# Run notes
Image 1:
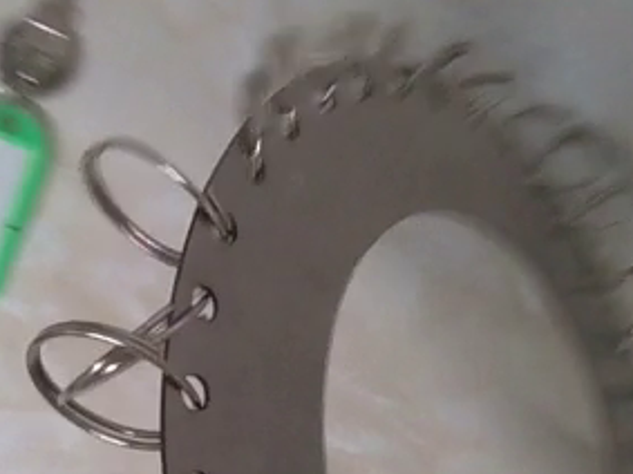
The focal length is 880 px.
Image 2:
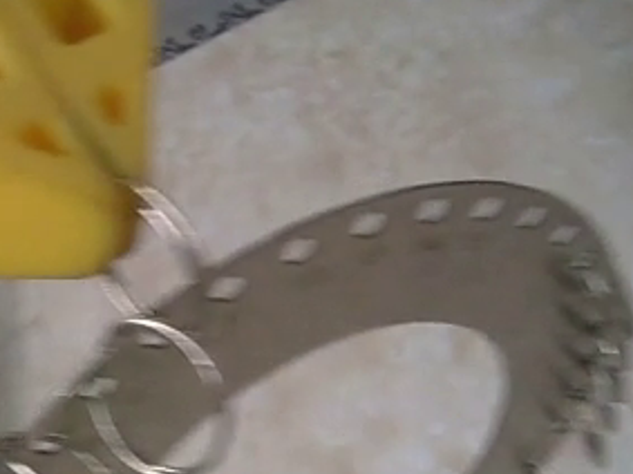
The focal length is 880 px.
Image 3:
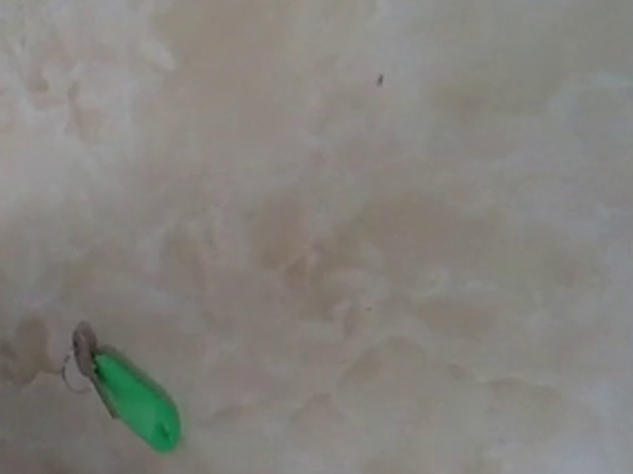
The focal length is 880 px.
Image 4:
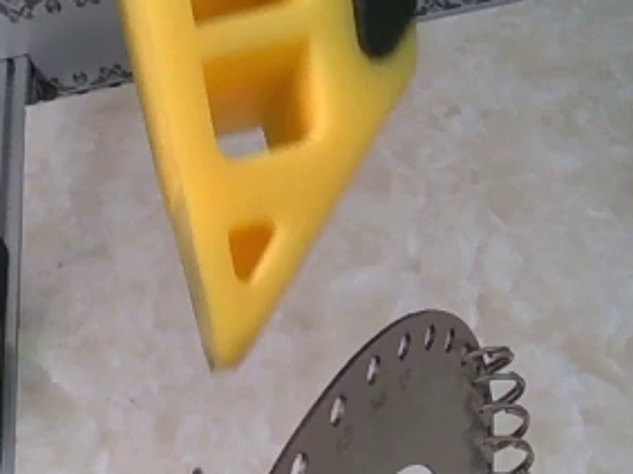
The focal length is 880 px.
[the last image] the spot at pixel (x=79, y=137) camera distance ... 70.6 centimetres.
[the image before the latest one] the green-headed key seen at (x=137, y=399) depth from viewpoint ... 30.7 centimetres.
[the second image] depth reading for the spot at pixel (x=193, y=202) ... 55.2 centimetres.
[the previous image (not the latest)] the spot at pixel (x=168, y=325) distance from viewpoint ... 29.9 centimetres.
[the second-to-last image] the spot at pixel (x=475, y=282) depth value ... 22.6 centimetres.
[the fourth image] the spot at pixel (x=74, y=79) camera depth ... 80.9 centimetres.
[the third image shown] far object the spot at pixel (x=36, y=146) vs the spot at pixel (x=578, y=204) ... The spot at pixel (x=36, y=146).
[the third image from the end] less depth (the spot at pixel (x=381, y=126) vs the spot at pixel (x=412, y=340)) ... The spot at pixel (x=412, y=340).
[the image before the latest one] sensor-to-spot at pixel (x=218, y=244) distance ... 28.0 centimetres.
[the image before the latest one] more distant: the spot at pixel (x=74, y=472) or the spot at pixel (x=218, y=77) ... The spot at pixel (x=74, y=472).
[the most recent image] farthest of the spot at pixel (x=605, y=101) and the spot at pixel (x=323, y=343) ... The spot at pixel (x=605, y=101).
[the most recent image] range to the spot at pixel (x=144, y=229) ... 63.7 centimetres.
